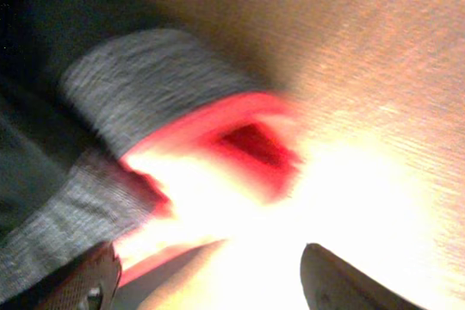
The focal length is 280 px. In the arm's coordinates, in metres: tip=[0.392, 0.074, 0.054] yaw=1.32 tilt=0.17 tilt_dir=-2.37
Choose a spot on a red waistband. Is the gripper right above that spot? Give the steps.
Red waistband: pixel (256, 149)
Going straight down, the gripper lands at: (219, 203)
Error right in the image ~ 0.015 m
Error up in the image ~ 0.025 m
Image right, in the arm's axes = (cos(yaw), sin(yaw)) = (cos(1.32), sin(1.32)) = (0.248, 0.969)
Image up, in the arm's axes = (-sin(yaw), cos(yaw)) = (-0.969, 0.248)
Move = error right * image right + error up * image up = 0.015 * (0.248, 0.969) + 0.025 * (-0.969, 0.248) = (-0.021, 0.021) m
Goal = tip + move = (0.392, 0.074) + (-0.021, 0.021) = (0.371, 0.095) m
Length of the move = sqrt((-0.021)**2 + 0.021**2) = 0.030 m
Lined up (within 0.02 m)? 0.030 >= 0.02, so no
